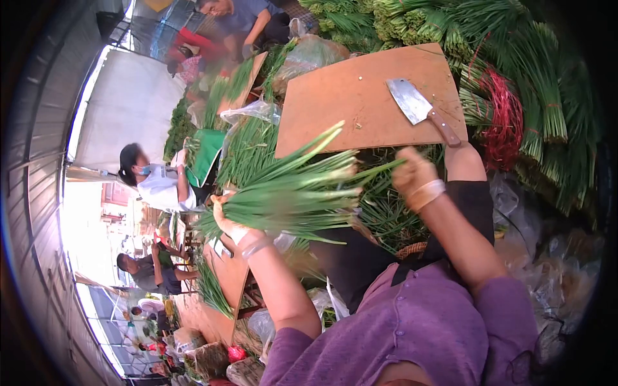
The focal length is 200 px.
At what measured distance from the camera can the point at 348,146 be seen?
58.3 cm

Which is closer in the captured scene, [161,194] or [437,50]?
[437,50]

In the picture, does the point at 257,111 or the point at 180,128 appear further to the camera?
the point at 180,128

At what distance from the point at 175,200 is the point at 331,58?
1.279 m

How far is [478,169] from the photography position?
0.340 meters

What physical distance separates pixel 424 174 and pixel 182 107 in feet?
10.826

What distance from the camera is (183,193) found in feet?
3.473

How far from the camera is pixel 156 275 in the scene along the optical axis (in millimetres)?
1319

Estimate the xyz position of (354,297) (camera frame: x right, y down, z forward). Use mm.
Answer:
(124, 301, 470)

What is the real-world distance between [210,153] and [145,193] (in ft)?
1.733

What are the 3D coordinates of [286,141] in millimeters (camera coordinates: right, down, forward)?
(-85, -172, 717)

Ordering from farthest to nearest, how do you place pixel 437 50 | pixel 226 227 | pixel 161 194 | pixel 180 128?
1. pixel 180 128
2. pixel 161 194
3. pixel 437 50
4. pixel 226 227

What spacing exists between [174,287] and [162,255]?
366 millimetres

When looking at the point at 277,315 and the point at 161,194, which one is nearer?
the point at 277,315

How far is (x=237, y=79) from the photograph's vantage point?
116.5 centimetres

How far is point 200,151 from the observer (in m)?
1.180

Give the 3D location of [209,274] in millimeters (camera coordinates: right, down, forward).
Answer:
(-561, 492, 931)

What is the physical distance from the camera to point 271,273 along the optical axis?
0.344 meters

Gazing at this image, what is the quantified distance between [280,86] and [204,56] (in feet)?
5.897

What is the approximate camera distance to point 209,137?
4.019 feet

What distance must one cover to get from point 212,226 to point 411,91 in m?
0.644

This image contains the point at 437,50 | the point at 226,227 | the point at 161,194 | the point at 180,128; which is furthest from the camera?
the point at 180,128

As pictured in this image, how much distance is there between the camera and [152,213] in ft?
8.631
